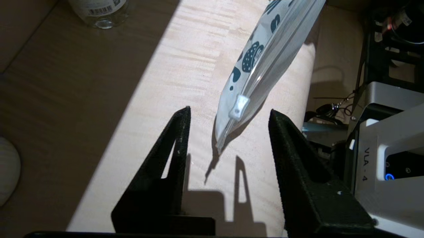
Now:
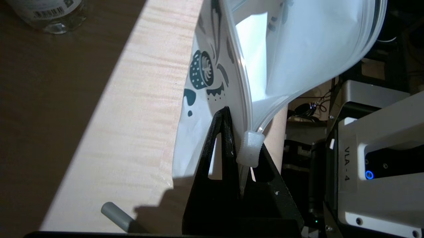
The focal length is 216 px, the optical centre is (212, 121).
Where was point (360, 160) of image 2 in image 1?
[380, 161]
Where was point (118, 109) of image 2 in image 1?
[152, 95]
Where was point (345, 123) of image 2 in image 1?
[366, 124]
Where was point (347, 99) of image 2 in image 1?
[370, 100]
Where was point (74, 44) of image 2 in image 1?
[117, 38]
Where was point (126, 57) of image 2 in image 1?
[160, 50]
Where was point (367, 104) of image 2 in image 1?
[391, 106]
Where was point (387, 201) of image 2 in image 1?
[404, 201]
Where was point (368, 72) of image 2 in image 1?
[395, 75]
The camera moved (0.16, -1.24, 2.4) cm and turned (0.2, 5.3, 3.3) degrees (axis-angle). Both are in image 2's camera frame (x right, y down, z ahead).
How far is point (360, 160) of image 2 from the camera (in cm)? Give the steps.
Match in image 1: (380, 161)
Lens distortion: small
With the camera's turn undone = (380, 161) rotated by (-0.2, -5.3, -3.3) degrees = (352, 151)
Shift in y = 151 - 160 = -9 px, too small to triangulate
Depth by eye ≈ 35.6 cm
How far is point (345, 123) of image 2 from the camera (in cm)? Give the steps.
Match in image 1: (366, 124)
Lens distortion: small
With the camera's turn undone = (366, 124) rotated by (-0.2, -5.3, -3.3) degrees = (338, 117)
Shift in x = 338 - 345 = -7 px, too small to triangulate
Depth by eye ≈ 41.6 cm
